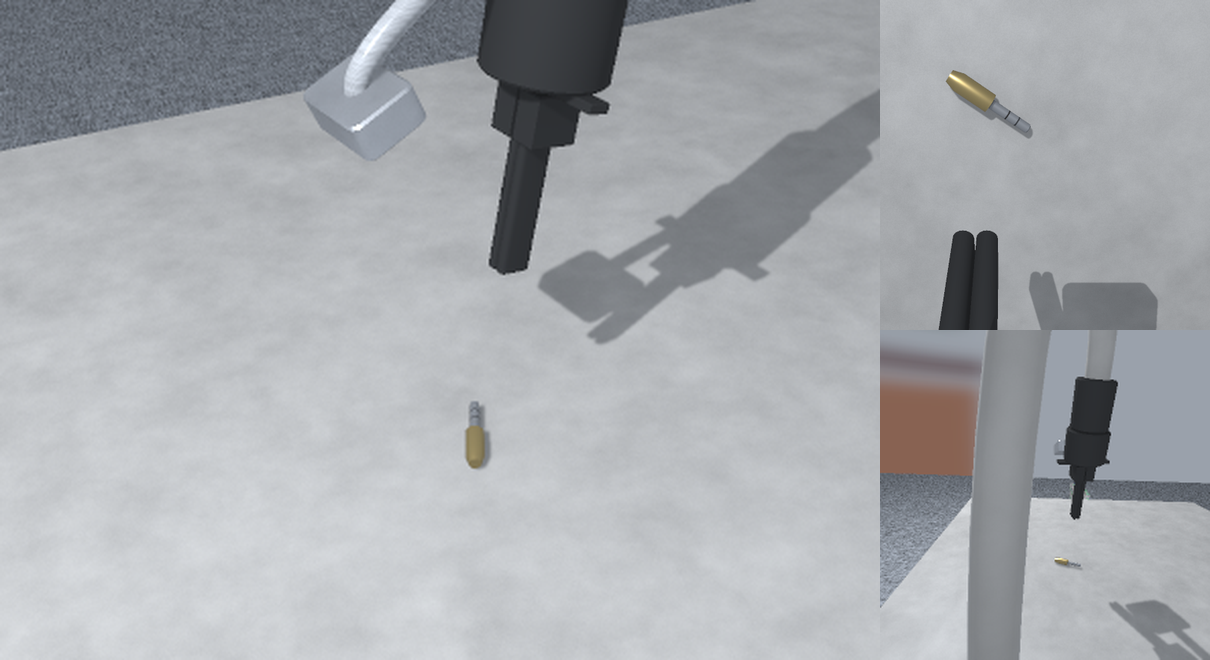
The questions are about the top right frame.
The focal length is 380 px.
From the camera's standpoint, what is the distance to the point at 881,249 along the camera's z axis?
0.27 meters

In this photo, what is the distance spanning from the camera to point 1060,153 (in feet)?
0.86

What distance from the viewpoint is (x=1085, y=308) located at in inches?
12.36

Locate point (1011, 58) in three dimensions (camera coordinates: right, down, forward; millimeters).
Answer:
(-21, -66, 235)

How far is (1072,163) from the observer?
0.27 meters

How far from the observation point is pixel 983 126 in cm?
24.9

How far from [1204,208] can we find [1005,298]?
164 mm

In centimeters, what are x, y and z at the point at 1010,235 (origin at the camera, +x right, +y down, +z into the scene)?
(-2.6, 5.3, 28.1)

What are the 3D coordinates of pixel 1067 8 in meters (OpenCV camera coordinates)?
(0.013, -0.093, 0.229)

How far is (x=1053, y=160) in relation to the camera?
10.38 inches

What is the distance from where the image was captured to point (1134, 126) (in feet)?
0.86

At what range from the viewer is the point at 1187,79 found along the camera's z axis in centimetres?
25.4

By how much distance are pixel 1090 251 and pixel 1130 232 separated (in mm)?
32

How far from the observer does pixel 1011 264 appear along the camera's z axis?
0.29 metres
